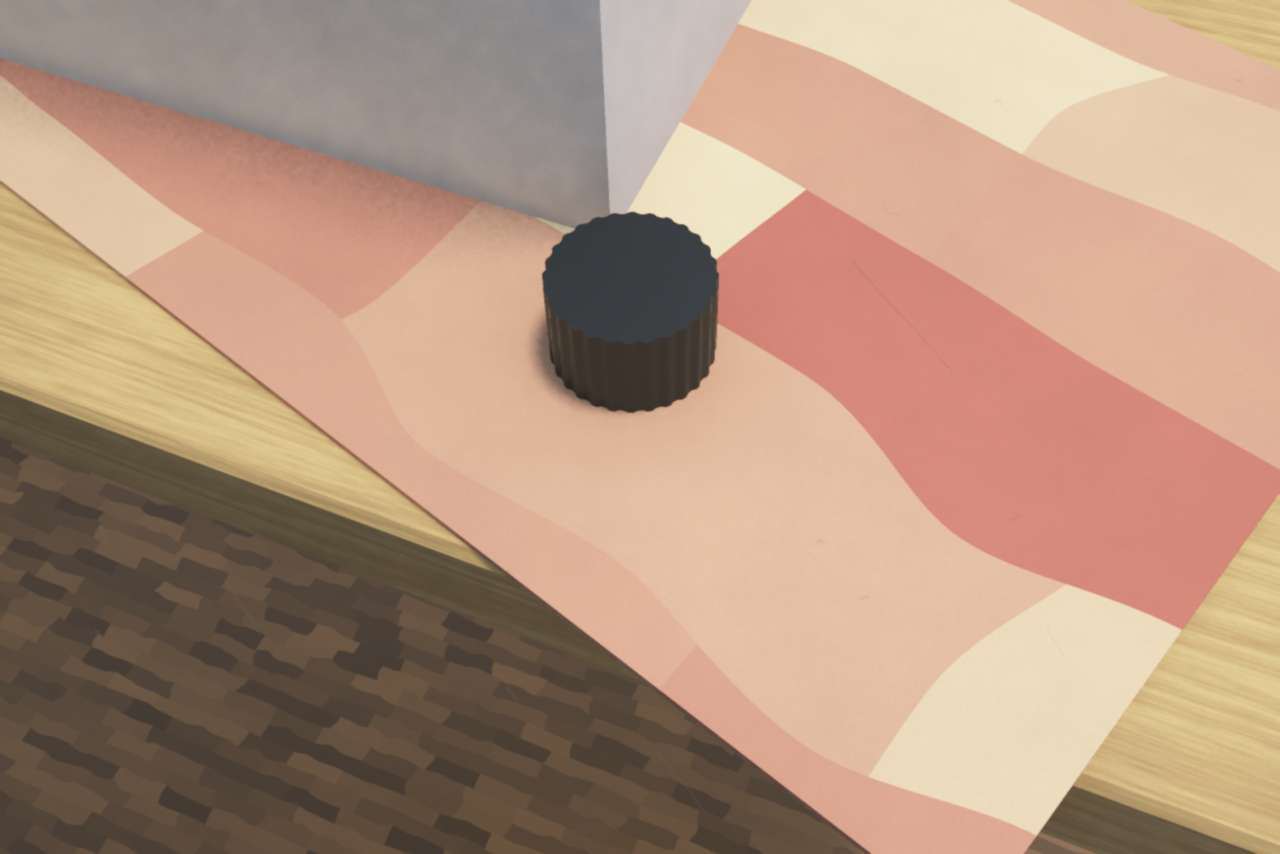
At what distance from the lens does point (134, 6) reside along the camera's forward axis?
33.0 centimetres

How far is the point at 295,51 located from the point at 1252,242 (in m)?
0.221

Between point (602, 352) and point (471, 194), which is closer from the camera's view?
point (602, 352)

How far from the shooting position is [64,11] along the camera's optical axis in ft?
1.124

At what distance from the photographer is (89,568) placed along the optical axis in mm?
1229

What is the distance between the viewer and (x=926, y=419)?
0.295 meters

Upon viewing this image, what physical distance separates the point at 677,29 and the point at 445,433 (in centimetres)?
10.9

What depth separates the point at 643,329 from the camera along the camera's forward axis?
0.281 metres

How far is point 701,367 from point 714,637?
0.061 meters

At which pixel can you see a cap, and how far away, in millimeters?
(631, 311), 284 millimeters

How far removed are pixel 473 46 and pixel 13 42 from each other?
0.463ft

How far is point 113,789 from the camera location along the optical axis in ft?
3.643

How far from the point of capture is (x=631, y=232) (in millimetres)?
297

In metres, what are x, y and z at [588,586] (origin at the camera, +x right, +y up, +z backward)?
(-0.010, -0.031, -0.273)

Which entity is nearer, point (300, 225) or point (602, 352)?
point (602, 352)

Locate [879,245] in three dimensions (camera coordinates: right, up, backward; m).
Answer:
(0.055, 0.041, -0.324)

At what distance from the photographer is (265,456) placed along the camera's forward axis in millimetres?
295

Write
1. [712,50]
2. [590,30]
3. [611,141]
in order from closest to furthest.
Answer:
[590,30] → [611,141] → [712,50]
